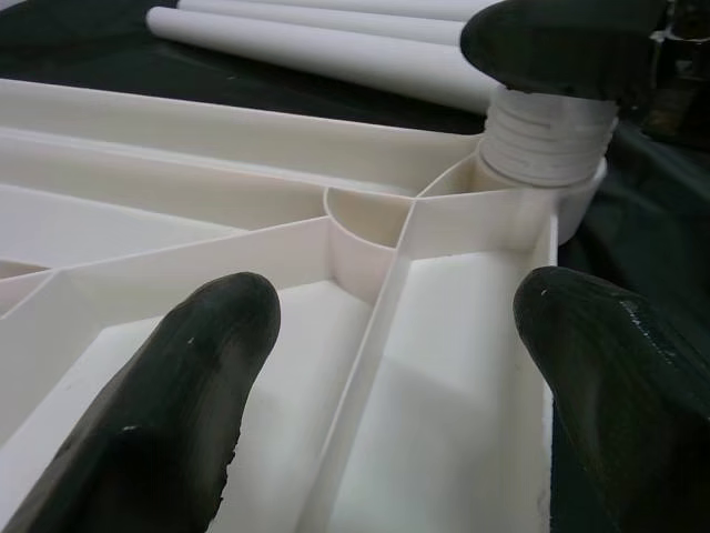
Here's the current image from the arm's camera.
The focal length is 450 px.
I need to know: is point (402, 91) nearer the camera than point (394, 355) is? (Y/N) N
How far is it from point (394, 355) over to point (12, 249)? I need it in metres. Best guess: 0.199 m.
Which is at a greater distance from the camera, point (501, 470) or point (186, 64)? Point (186, 64), I'd say.
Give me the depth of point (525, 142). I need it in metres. Roughly 0.176 m from the viewpoint.
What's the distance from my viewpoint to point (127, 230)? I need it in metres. About 0.223 m.
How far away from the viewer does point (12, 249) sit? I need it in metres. Looks like 0.220 m.
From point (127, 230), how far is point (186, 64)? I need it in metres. Best guess: 0.245 m.
